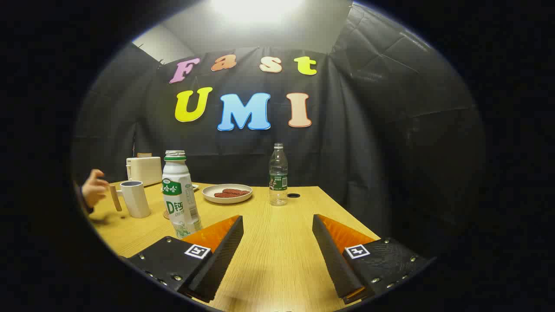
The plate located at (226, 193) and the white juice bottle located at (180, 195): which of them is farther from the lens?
The plate
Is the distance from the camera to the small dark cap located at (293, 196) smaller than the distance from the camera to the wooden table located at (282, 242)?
No
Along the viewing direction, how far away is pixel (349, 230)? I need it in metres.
0.101 metres
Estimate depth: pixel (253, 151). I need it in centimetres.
89.3 centimetres
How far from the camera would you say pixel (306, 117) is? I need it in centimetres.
91.0 centimetres
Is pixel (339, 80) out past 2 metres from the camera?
No
